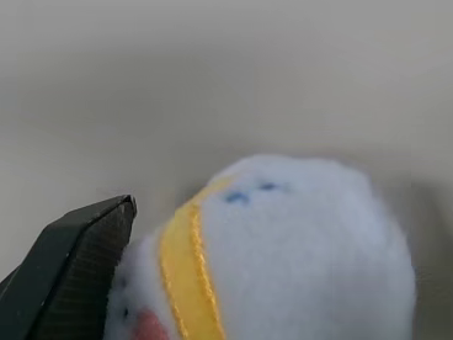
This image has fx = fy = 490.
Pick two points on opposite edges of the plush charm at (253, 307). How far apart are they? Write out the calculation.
Physical size: about 5.1 cm
Opposite edges: (109, 309), (413, 306)
Size in the image = sqrt((413 - 109)^2 + (309 - 306)^2) = 304 px
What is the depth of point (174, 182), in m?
0.11
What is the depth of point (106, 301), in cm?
8.4
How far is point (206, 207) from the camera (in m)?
0.08
